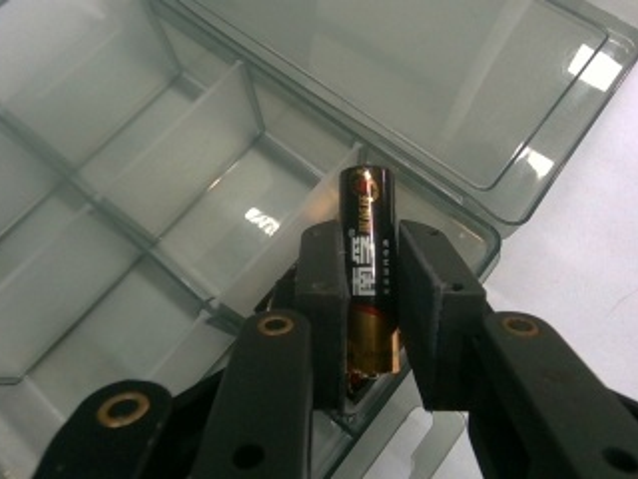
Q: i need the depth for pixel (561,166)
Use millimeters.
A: 167mm
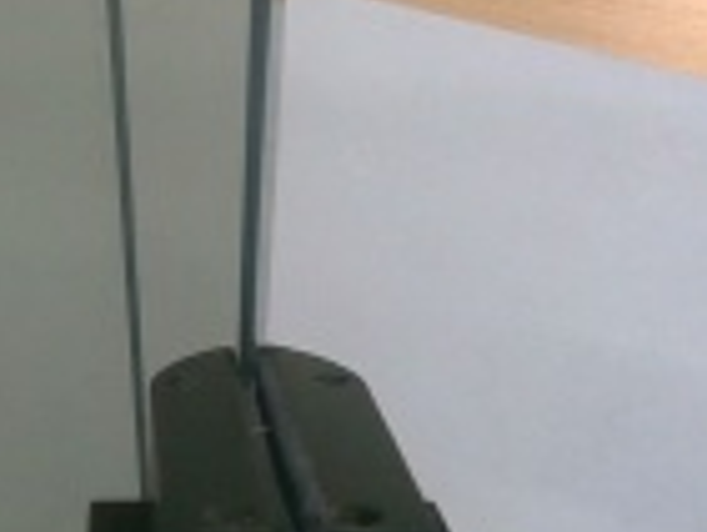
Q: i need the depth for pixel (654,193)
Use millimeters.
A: 249mm
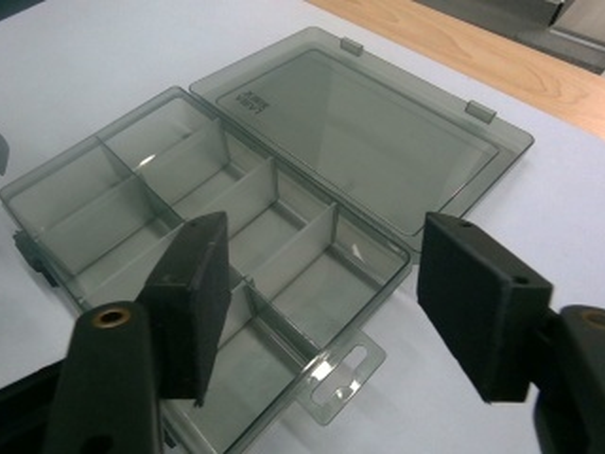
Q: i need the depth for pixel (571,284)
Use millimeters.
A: 236mm
